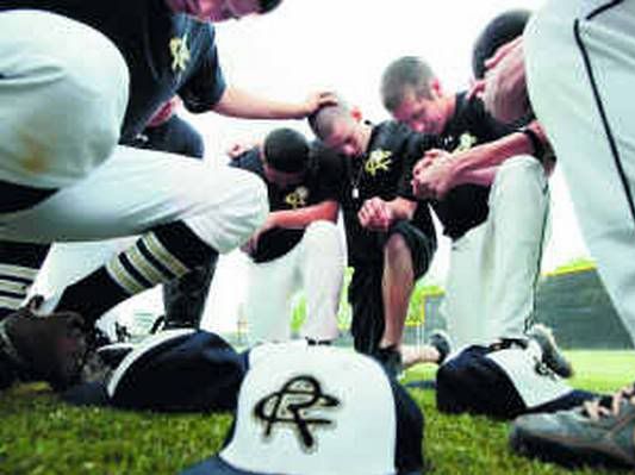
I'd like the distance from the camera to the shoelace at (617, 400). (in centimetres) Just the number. 150
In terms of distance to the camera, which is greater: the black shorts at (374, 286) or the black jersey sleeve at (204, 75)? black shorts
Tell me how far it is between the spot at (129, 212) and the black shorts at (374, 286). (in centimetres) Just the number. 129
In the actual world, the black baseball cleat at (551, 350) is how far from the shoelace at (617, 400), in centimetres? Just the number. 95
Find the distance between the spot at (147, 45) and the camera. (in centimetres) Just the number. 194
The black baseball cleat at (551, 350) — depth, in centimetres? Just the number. 244
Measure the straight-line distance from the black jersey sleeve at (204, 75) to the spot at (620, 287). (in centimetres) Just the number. 119
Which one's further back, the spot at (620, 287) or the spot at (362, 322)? spot at (362, 322)
